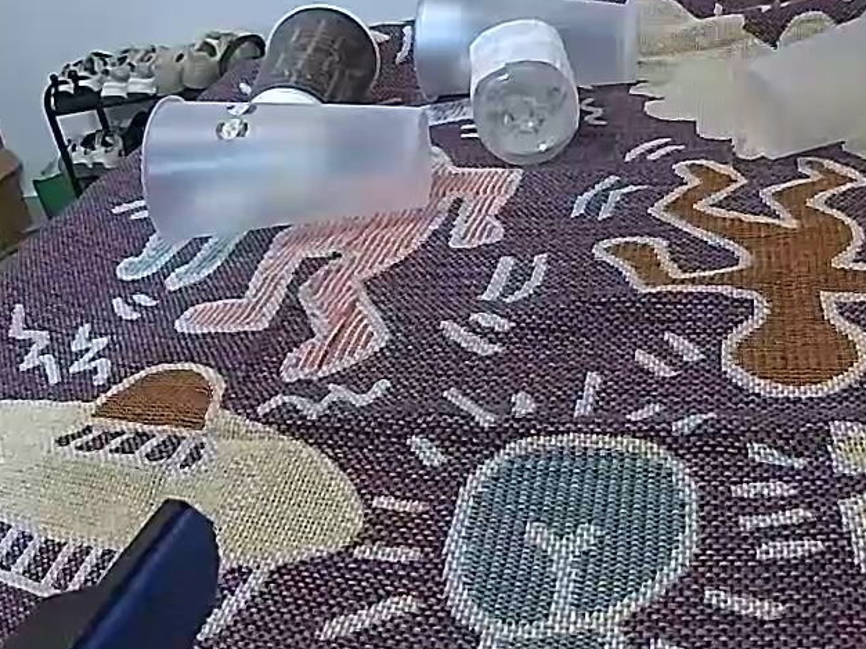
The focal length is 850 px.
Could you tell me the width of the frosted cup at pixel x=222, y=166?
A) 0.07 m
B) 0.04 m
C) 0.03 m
A

